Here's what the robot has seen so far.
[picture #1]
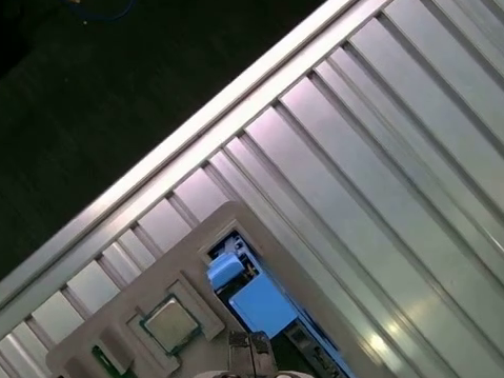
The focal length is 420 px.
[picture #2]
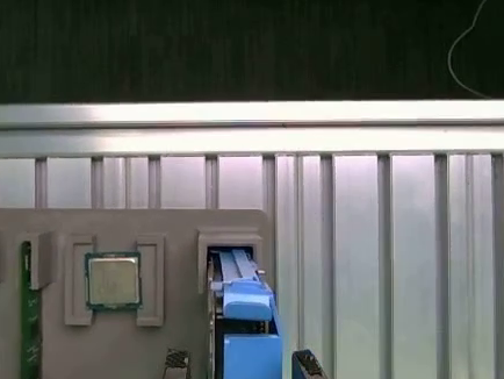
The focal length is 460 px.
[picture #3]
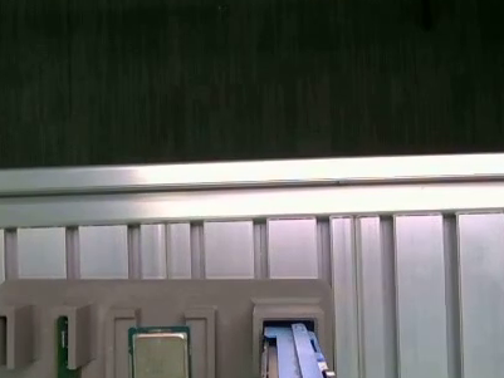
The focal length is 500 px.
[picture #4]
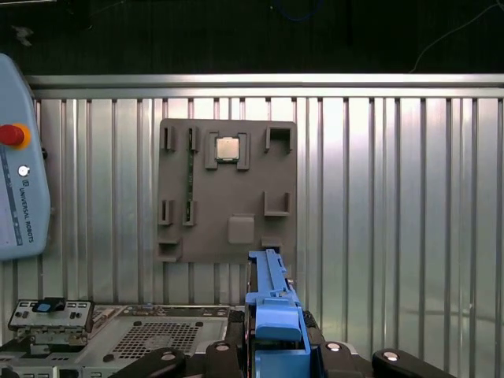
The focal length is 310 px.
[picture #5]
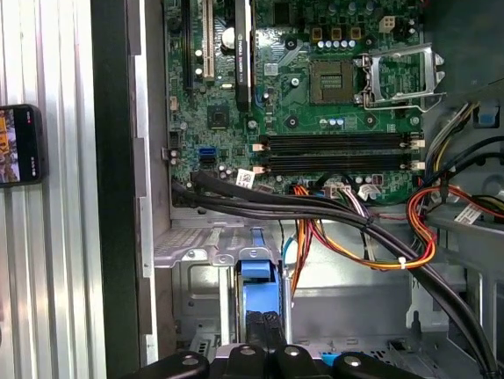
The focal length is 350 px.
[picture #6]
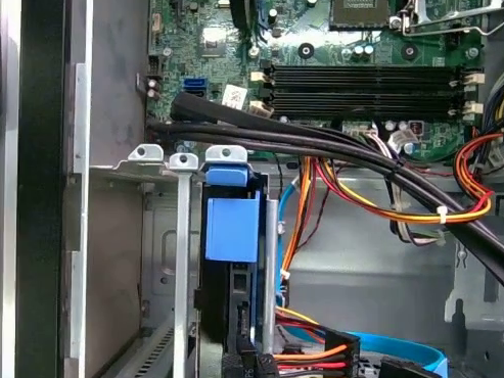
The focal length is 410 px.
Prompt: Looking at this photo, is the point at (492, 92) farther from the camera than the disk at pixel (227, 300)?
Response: Yes.

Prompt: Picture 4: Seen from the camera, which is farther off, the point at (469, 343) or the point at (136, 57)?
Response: The point at (136, 57).

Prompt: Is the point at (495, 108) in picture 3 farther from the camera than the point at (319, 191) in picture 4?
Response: Yes.

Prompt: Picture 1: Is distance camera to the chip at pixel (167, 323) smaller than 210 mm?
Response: No.

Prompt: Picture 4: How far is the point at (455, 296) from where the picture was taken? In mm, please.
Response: Approximately 479 mm.

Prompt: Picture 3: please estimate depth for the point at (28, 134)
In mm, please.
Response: Approximately 1165 mm.

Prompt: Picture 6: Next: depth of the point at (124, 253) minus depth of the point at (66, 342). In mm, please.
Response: Approximately 122 mm.

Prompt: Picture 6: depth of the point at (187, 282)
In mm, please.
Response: Approximately 172 mm.

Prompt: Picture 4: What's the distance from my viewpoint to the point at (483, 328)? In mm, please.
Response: Approximately 480 mm.

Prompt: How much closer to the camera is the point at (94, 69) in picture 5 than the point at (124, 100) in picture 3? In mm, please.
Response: 986 mm.

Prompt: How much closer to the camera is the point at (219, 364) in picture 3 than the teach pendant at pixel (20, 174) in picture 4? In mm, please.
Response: 147 mm.

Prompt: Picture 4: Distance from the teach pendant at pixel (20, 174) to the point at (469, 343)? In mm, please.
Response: Approximately 721 mm.

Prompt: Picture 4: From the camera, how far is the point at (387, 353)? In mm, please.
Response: Approximately 110 mm.

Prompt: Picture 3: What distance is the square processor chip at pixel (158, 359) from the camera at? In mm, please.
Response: Approximately 286 mm.

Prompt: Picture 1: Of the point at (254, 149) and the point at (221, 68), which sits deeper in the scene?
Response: The point at (221, 68).

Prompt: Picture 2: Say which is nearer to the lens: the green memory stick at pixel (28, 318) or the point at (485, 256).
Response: The green memory stick at pixel (28, 318).

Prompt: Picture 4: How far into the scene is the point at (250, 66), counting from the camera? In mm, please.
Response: Approximately 1291 mm.

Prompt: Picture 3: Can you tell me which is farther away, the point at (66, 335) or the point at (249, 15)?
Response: The point at (249, 15).

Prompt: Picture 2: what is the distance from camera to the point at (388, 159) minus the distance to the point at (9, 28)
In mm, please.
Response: Approximately -733 mm.

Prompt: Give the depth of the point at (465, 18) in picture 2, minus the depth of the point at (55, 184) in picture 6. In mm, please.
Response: 995 mm.

